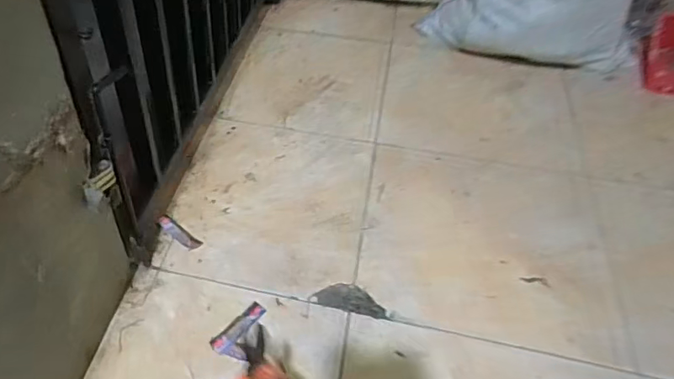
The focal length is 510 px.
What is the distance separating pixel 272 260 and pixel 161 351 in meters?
0.234

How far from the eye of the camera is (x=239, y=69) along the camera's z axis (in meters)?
1.213

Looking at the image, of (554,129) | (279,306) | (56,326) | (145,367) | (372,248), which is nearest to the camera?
(56,326)

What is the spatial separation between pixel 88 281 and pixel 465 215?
25.11 inches

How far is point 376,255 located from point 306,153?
0.279 m

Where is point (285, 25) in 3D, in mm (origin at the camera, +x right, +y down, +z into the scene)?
(-146, -450, 1394)

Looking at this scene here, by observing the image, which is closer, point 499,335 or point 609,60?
point 499,335

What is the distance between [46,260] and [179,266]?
1.001ft

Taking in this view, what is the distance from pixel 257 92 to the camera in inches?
45.38

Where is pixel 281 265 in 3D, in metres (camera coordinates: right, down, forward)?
(-0.096, 0.128, 0.849)

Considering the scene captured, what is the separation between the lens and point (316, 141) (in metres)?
1.061

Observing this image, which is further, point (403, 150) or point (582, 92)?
point (582, 92)

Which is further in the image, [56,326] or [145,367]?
[145,367]

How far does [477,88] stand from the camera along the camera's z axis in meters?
1.283

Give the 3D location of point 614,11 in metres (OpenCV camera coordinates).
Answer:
(0.584, -0.383, 1.210)

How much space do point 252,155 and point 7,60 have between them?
626 mm

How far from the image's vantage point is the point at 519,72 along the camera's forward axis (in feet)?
4.278

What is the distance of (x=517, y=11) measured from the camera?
122.7 centimetres

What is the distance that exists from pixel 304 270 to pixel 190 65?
0.417 m

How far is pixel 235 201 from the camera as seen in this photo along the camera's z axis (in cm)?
92.8

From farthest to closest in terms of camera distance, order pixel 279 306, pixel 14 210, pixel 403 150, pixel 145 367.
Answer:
pixel 403 150, pixel 279 306, pixel 145 367, pixel 14 210

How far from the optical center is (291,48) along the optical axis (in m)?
1.320

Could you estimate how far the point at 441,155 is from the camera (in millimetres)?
1065
